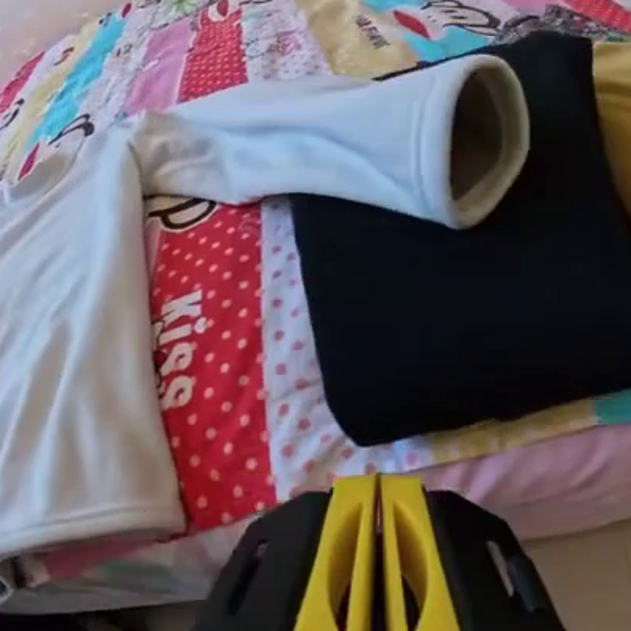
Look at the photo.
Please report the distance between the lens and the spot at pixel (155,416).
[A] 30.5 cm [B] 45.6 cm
A
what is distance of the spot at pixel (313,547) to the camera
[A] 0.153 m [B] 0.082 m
B
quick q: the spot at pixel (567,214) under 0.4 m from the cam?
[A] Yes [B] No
A
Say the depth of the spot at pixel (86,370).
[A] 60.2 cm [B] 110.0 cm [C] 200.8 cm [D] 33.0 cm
D
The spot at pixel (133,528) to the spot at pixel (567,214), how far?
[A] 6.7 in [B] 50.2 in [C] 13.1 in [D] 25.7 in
C
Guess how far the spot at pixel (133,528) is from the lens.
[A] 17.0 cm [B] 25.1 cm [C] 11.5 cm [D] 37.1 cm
B
